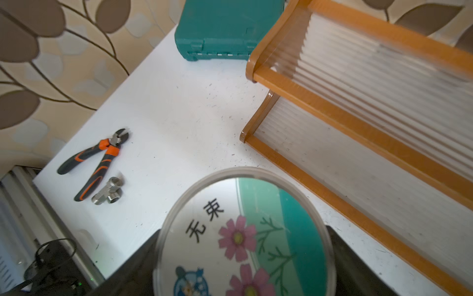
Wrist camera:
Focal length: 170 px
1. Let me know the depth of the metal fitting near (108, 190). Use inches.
about 13.0 inches
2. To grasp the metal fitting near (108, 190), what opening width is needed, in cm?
about 3.6 centimetres
